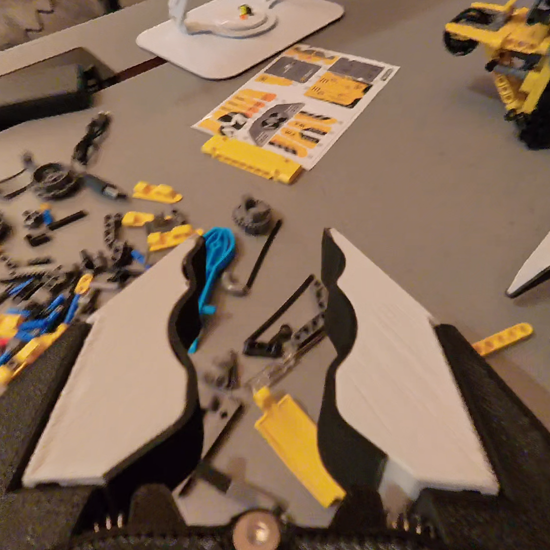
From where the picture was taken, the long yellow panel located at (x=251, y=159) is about 34.0 cm away.
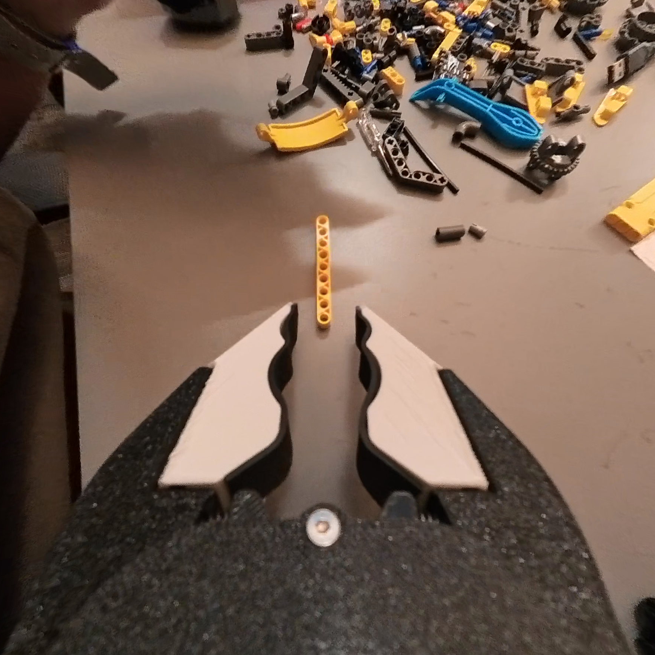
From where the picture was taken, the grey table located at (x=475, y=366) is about 16.1 cm away.
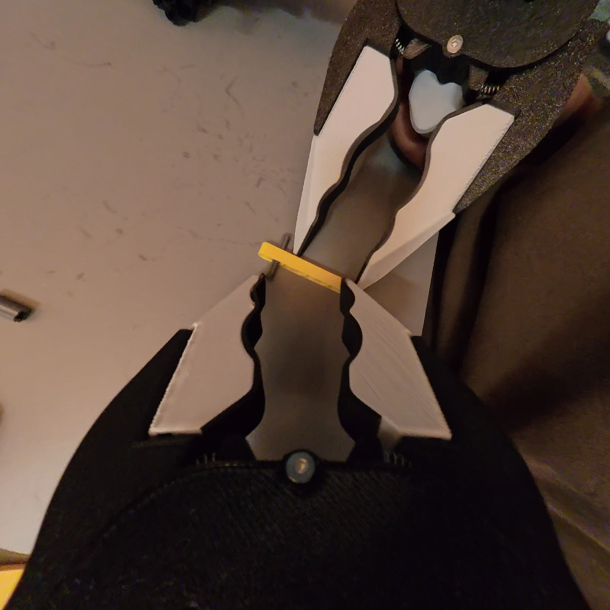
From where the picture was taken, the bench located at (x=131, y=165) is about 14.5 cm away.
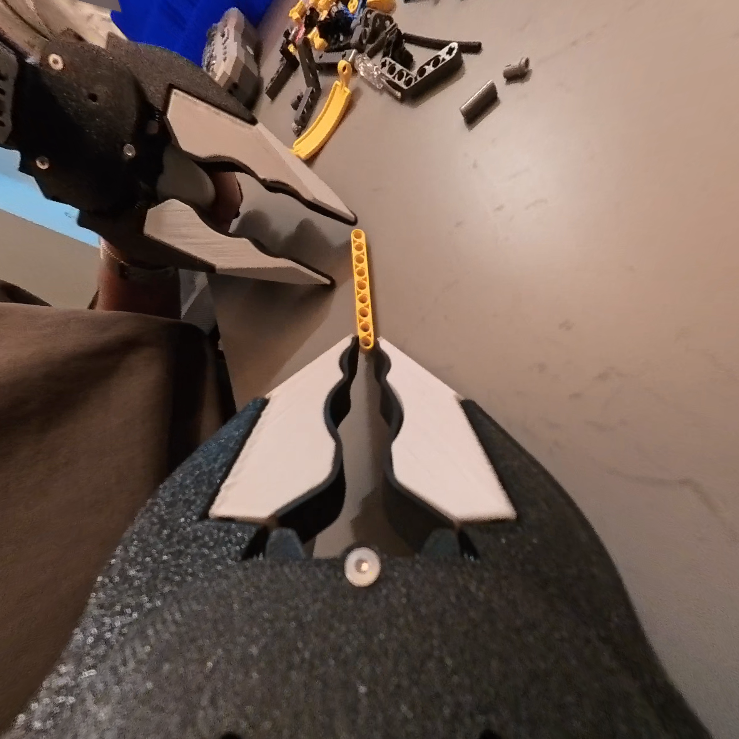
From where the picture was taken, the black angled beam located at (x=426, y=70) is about 16.5 cm away.
